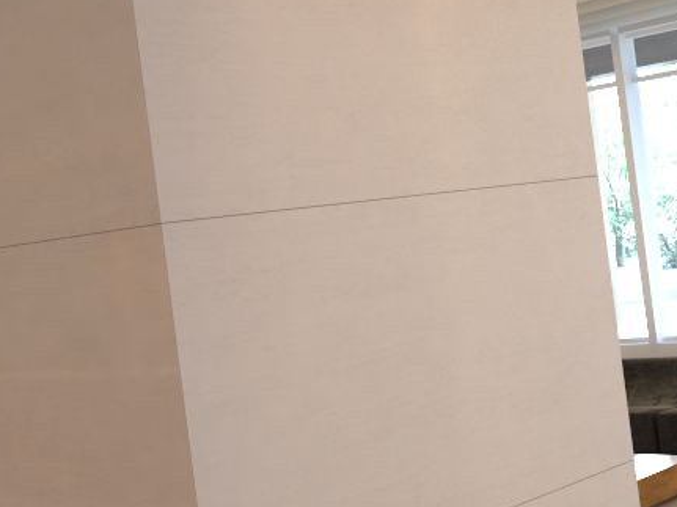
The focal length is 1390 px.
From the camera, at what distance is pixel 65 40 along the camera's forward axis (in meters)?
2.25

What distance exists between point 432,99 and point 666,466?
232 inches

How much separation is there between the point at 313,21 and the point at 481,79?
0.48 meters

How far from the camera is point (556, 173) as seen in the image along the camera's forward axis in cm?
293

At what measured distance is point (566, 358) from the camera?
9.52 ft

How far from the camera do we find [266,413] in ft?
7.43

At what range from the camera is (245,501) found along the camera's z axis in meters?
2.22

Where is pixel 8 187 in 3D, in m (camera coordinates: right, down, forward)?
(-0.57, -0.11, 2.40)

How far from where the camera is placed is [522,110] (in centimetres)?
286

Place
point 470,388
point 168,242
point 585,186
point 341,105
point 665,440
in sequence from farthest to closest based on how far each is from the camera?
point 665,440 > point 585,186 > point 470,388 > point 341,105 > point 168,242

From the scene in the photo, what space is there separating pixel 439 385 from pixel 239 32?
0.77 metres

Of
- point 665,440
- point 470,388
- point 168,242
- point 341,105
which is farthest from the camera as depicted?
point 665,440

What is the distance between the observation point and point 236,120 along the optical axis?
7.44 ft

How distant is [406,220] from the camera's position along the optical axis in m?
2.56

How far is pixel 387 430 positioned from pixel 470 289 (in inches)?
14.3

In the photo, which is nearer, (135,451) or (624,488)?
(135,451)

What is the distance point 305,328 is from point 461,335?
0.42 metres

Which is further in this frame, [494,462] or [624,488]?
[624,488]

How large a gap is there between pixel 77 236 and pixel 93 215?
59 mm

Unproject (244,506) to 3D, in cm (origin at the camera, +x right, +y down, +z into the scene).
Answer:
(-15, 40, 221)

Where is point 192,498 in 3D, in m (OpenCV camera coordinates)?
(-0.23, 0.38, 2.15)

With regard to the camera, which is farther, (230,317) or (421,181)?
(421,181)

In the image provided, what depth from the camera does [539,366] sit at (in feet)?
9.29
